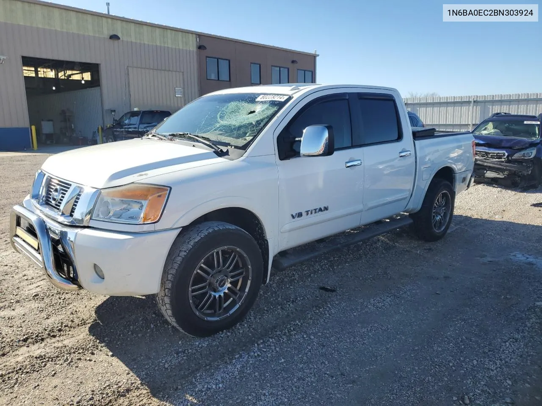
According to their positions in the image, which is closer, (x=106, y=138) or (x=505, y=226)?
(x=505, y=226)

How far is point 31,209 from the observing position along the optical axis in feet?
11.0

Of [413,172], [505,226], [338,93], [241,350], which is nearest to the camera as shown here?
[241,350]

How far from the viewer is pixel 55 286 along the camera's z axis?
2939 mm

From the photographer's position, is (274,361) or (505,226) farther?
(505,226)

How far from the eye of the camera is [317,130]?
11.2 ft

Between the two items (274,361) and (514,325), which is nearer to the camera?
(274,361)

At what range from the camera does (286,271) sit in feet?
15.4

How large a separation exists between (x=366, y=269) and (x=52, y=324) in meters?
3.22

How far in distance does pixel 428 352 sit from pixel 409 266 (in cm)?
184

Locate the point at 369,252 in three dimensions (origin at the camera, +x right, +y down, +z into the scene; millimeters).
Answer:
(1274, 641, 5297)

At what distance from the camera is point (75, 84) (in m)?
28.7

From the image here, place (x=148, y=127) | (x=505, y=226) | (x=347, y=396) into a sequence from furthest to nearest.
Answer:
(x=148, y=127) > (x=505, y=226) > (x=347, y=396)

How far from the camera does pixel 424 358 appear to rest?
120 inches

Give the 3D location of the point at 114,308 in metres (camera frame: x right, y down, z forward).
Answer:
(-1.39, 0.93, 3.65)

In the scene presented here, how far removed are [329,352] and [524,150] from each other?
8698 millimetres

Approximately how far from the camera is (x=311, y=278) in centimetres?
446

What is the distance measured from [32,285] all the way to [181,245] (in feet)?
6.81

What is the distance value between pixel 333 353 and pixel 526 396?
1.26 m

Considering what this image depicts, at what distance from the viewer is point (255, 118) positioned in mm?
3736

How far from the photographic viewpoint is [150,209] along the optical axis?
9.11 ft

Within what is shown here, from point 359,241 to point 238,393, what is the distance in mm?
2294

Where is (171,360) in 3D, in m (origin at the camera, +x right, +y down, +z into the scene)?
(-0.71, 1.14, 2.95)
